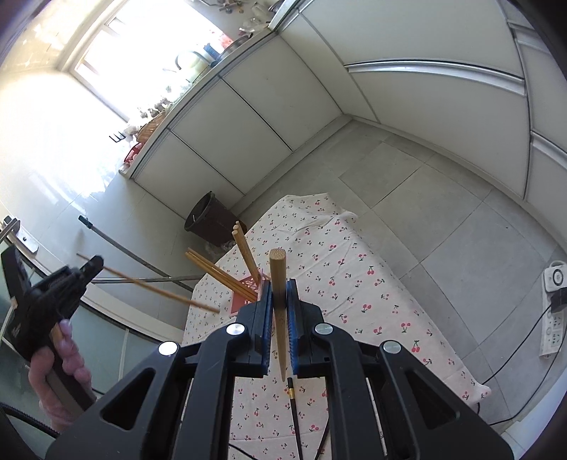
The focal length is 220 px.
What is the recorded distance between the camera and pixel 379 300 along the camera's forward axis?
0.305m

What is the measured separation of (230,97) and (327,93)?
1.799ft

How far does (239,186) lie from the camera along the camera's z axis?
1312 millimetres

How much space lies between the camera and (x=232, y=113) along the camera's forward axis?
1037 millimetres

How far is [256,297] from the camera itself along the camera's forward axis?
1.303ft

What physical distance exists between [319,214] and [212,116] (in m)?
0.883

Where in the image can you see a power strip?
(553, 329)

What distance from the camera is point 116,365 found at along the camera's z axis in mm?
392

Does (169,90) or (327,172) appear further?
(169,90)

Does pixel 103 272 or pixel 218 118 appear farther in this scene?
pixel 218 118

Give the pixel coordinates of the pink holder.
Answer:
(238,303)

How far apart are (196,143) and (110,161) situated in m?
0.601

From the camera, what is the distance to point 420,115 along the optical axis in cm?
53.2

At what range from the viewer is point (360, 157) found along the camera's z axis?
0.963m

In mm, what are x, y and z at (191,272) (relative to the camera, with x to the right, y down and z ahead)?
(-474, 207, 1090)

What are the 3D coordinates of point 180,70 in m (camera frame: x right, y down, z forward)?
(-0.657, -1.078, 1.026)

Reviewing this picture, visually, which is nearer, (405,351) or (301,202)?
(405,351)

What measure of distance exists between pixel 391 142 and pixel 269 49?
2.607 ft

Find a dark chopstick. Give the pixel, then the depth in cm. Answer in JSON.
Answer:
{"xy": [294, 414], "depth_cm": 26.5}

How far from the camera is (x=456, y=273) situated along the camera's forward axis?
426 millimetres
